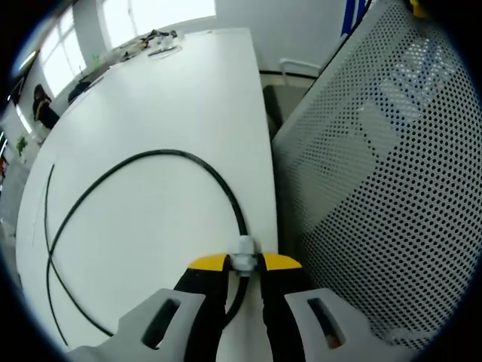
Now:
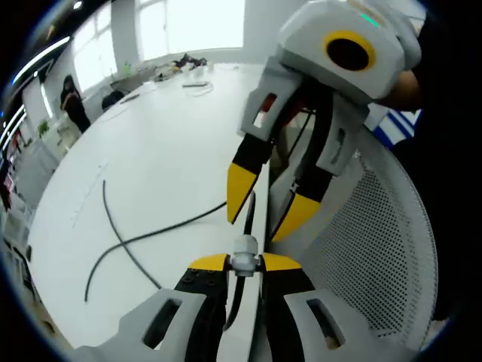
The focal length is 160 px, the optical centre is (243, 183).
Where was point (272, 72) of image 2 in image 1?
moved
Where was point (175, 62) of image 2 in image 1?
[141, 40]
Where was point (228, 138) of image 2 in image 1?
[197, 82]
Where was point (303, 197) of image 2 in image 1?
moved
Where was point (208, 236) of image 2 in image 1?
[162, 251]
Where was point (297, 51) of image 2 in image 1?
out of view
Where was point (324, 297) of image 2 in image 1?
on the gripper
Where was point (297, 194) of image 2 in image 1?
moved
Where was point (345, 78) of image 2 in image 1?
out of view
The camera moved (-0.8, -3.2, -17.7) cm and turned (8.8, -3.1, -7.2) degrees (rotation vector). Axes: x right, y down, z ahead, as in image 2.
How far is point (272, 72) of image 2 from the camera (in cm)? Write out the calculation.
Match in image 1: it moved, so can't triangulate
Depth by eye ≈ 9.1 cm
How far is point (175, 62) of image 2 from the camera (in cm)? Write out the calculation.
Match in image 1: (141, 40)
Lens distortion: too large to triangulate
Depth by eye ≈ 111.4 cm
